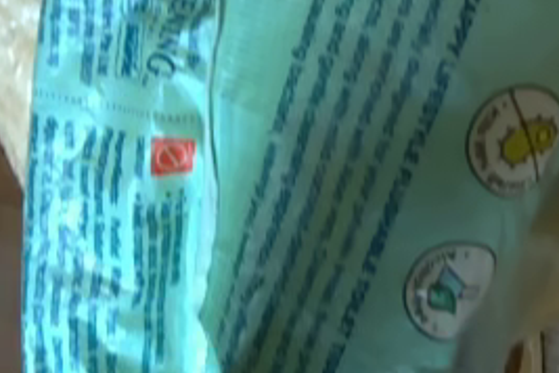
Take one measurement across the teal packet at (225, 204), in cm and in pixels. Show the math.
Physical size ≈ 6.4 cm
Opposite edges: (27, 187), (525, 232)
Size in the image = sqrt((525 - 27)^2 + (232 - 187)^2) = 500 px
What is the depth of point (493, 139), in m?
0.073
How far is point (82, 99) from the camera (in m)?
0.083
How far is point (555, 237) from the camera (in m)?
0.089
